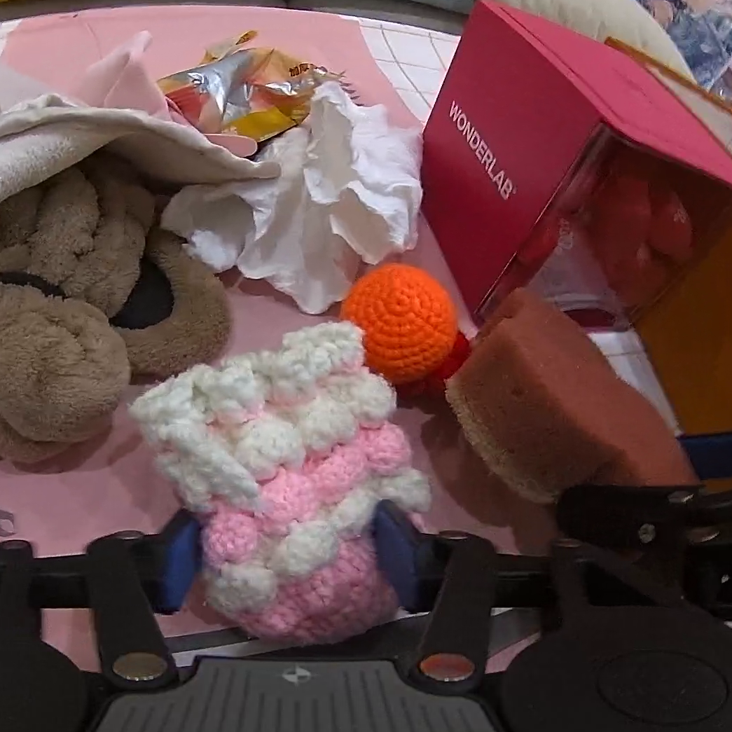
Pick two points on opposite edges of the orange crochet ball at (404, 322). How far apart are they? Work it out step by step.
Physical span ~ 4.0 cm
Opposite edges: (376, 269), (431, 372)
Apparent span = sqrt((431 - 376)**2 + (372 - 269)**2) = 117 px
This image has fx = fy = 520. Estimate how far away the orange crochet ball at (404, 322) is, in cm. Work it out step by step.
Distance from the camera = focal length * physical span / apparent span = 520 * 4.0 / 117 = 17.8 cm
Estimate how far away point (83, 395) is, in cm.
13.5
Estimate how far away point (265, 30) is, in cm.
34.7
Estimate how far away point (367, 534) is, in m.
0.139
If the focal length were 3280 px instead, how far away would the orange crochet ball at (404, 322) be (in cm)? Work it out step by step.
Distance from the camera = focal length * physical span / apparent span = 3280 * 4.0 / 117 = 112.1 cm
